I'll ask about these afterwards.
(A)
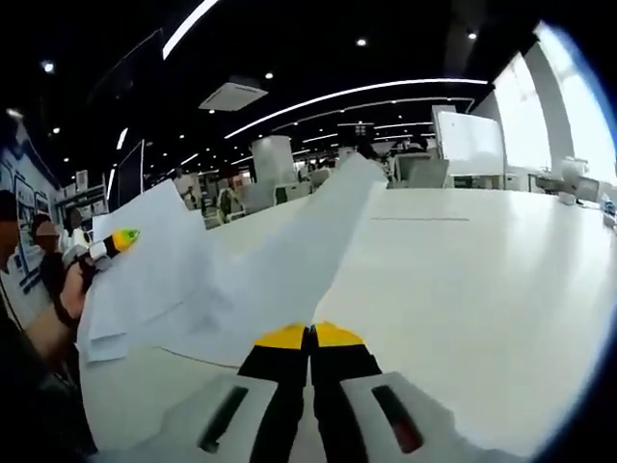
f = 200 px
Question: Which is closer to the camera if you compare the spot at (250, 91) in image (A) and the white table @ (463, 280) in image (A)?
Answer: white table @ (463, 280) in image (A)

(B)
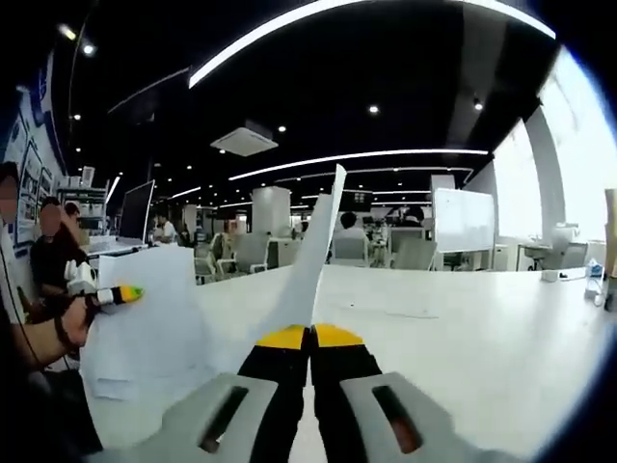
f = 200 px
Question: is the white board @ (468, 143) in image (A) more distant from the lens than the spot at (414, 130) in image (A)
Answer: No.

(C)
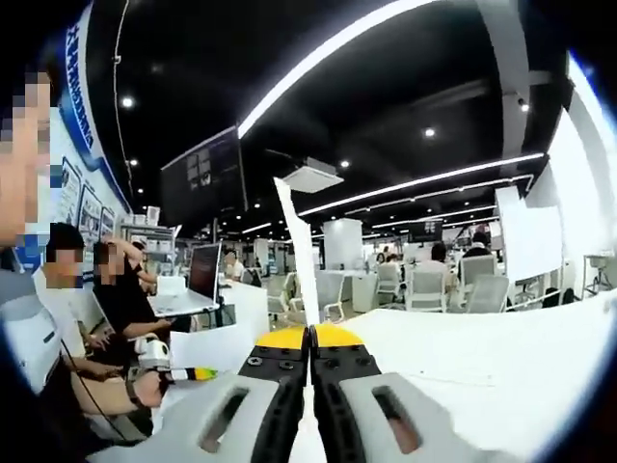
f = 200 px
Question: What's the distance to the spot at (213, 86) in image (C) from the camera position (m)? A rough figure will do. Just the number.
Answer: 1.6

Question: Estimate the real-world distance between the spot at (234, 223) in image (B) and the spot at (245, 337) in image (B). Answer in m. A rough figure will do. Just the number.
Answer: 5.2

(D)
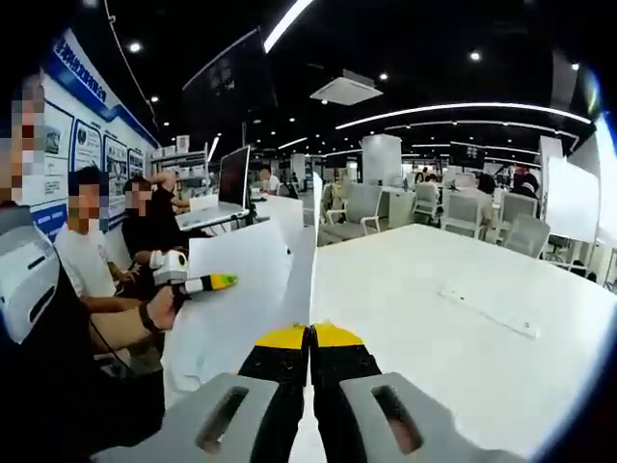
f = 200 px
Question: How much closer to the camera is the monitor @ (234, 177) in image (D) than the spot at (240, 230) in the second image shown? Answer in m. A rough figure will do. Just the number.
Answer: 4.4

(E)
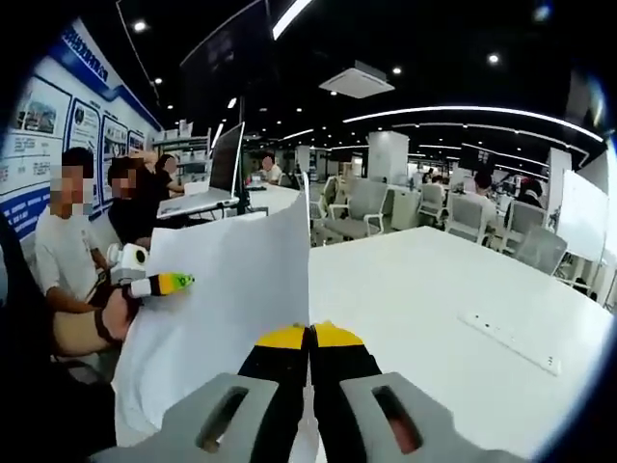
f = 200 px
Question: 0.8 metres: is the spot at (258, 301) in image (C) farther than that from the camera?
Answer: Yes.

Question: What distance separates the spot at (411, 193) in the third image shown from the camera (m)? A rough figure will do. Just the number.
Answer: 4.9

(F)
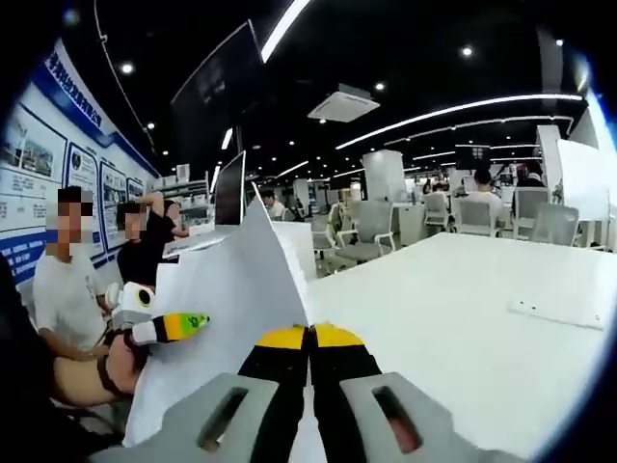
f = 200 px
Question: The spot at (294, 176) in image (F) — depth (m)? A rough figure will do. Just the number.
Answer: 5.6

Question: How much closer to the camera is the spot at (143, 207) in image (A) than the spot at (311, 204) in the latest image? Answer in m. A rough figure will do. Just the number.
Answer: 5.1

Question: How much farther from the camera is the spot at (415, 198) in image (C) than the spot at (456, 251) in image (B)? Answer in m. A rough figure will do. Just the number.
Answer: 3.4

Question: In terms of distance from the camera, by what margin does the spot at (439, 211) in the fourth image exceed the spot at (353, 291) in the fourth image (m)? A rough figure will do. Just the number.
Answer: 2.7

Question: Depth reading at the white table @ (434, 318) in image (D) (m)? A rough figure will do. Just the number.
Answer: 0.3

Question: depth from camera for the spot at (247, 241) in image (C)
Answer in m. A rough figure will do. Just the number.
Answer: 6.0

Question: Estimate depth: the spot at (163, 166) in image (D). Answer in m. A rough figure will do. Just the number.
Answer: 3.9

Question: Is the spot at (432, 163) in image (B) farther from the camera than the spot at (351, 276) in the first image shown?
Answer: Yes.

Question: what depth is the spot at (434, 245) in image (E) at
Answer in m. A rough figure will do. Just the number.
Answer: 0.7

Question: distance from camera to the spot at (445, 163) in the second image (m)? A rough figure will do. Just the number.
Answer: 4.3

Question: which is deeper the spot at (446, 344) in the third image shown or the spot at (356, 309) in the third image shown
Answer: spot at (356, 309) in the third image shown

